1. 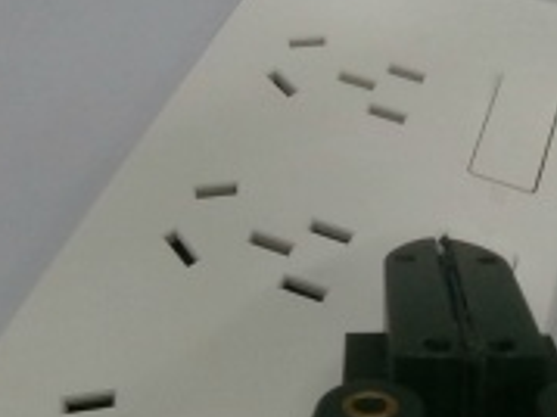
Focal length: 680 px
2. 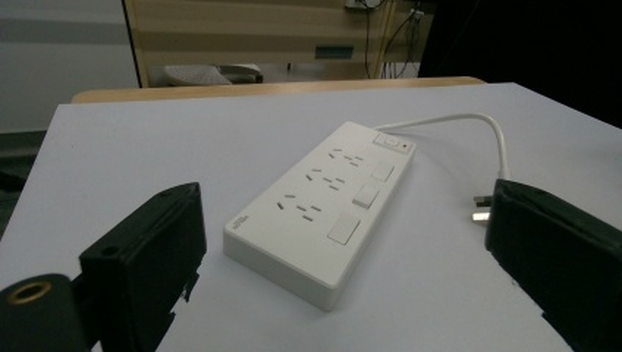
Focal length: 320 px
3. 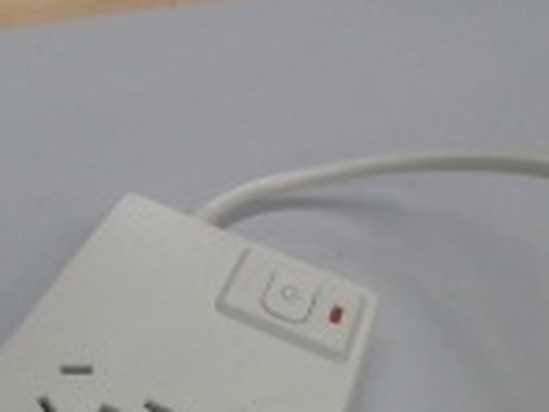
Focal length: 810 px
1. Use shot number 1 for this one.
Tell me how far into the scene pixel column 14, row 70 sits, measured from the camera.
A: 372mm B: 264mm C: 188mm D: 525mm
C: 188mm
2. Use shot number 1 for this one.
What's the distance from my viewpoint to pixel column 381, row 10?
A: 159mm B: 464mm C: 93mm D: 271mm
A: 159mm
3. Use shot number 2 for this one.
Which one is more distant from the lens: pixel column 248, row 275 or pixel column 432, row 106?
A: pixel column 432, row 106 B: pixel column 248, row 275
A: pixel column 432, row 106
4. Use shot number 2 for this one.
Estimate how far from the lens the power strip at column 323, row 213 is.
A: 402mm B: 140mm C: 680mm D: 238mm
D: 238mm
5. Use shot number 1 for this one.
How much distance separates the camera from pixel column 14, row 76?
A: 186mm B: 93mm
A: 186mm
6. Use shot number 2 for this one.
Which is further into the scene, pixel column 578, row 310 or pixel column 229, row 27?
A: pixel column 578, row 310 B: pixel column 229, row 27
B: pixel column 229, row 27
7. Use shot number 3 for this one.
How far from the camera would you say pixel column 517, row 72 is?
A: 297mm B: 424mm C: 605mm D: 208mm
B: 424mm
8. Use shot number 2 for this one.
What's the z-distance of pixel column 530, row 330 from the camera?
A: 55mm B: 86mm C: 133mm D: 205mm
D: 205mm
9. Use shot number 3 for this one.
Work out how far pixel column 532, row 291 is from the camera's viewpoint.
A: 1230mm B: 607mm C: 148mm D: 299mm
D: 299mm
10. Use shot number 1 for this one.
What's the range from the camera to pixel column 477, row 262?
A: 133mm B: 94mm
B: 94mm
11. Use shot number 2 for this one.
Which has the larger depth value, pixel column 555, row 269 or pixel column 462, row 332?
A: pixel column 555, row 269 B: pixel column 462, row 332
B: pixel column 462, row 332
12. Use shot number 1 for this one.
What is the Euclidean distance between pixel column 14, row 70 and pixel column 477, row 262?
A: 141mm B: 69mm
A: 141mm
